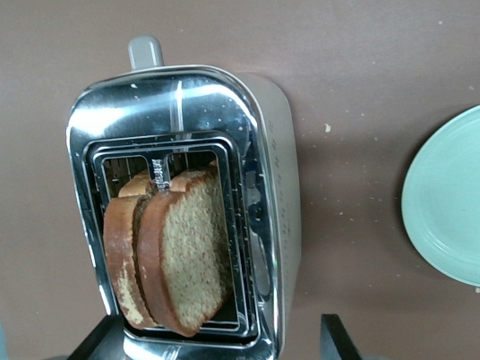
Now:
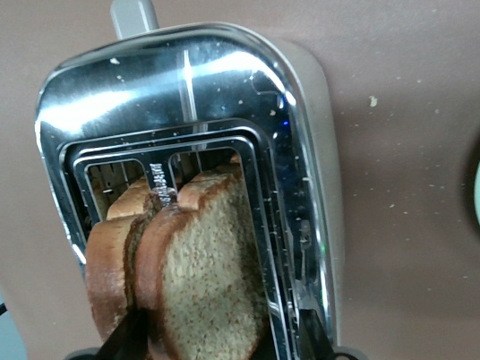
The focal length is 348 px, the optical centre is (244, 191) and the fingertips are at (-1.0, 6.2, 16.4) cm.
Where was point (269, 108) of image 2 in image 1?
[238, 125]
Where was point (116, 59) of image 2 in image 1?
[135, 85]
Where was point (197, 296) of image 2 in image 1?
[183, 254]
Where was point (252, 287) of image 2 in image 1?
[220, 260]
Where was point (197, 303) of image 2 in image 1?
[182, 259]
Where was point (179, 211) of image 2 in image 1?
[172, 192]
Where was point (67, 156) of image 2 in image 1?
[88, 151]
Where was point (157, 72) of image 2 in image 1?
[163, 95]
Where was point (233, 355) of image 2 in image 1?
[203, 307]
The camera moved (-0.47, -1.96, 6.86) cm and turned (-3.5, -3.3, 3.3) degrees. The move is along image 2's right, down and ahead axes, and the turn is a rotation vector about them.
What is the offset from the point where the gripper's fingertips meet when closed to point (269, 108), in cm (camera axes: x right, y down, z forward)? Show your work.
In image 1: (238, 125)
Lens distortion: small
Corrected for the turn = (238, 125) rotated by (3.5, 3.3, -3.3) degrees = (254, 103)
Parallax in x = 254 − 269 = -15 px
Pixels from centre = 254 − 244 = 10 px
Depth = (focal length × move right − pixels from centre × move ahead) / parallax = (348 × (-0.47) − 10 × 6.86) / (-15) = (-163.56 − 68.6) / (-15) = -232.16 / (-15) = 15.5 cm
Right of the camera = (x − centre x) × depth / focal length = (269 − 244) × 15.5 / 348 = 1.1 cm
Down from the camera = (y − centre y) × depth / focal length = (108 − 191) × 15.5 / 348 = -3.7 cm
Offset = (right, down, depth) − fingertips = (1.1, -3.7, 15.5) − (-1.0, 6.2, 16.4) = (2.1, -9.9, -0.9) cm
Between the fingers? no
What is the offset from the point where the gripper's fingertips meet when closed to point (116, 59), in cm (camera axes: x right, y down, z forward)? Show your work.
In image 1: (135, 85)
Lens distortion: small
Corrected for the turn = (135, 85) rotated by (3.5, 3.3, -3.3) degrees = (148, 69)
Parallax in x = 148 − 116 = 32 px
Pixels from centre = 148 − 244 = -96 px
Depth = (focal length × move right − pixels from centre × move ahead) / parallax = (348 × (-0.47) − (-96) × 6.86) / 32 = (-163.56 − (-658.56)) / 32 = 495 / 32 = 15.5 cm
Right of the camera = (x − centre x) × depth / focal length = (116 − 244) × 15.5 / 348 = -5.7 cm
Down from the camera = (y − centre y) × depth / focal length = (59 − 191) × 15.5 / 348 = -5.9 cm
Offset = (right, down, depth) − fingertips = (-5.7, -5.9, 15.5) − (-1.0, 6.2, 16.4) = (-4.7, -12.1, -0.9) cm
Between the fingers? no
